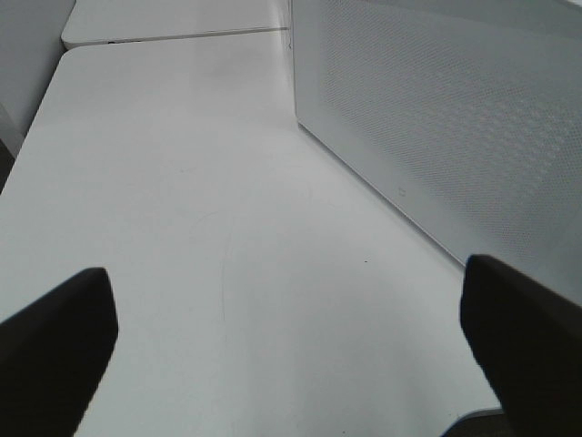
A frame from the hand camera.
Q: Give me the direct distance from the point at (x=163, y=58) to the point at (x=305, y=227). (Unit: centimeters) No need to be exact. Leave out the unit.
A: 39
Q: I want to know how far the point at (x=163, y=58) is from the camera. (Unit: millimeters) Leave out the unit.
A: 682
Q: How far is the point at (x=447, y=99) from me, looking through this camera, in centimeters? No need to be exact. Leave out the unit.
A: 33
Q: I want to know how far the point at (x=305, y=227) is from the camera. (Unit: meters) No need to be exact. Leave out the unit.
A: 0.46
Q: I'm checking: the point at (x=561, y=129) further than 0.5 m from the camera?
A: Nope
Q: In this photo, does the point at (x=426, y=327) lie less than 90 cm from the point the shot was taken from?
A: Yep
